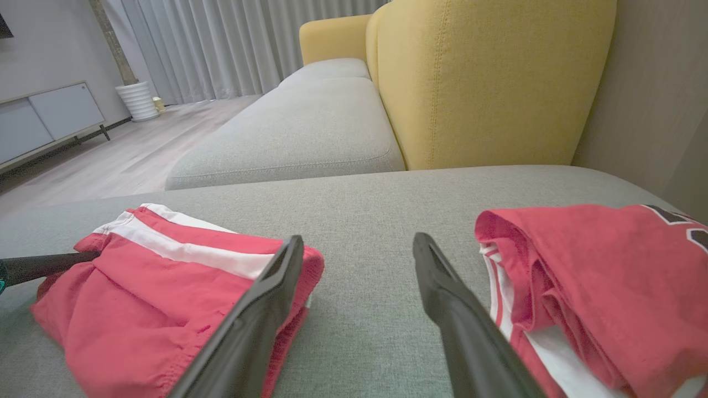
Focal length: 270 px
Q: the depth at the garment @ [149, 298]?
Options: 7.9 inches | 13.7 inches | 4.6 inches
A: 7.9 inches
Q: the depth at point [573, 373]?
Options: 5.6 inches | 3.5 inches
A: 5.6 inches
Q: the depth at point [643, 64]?
Options: 14.9 inches | 29.2 inches
A: 14.9 inches
Q: the depth at point [362, 247]?
Options: 4.8 inches | 10.3 inches | 2.2 inches | 22.1 inches
A: 10.3 inches
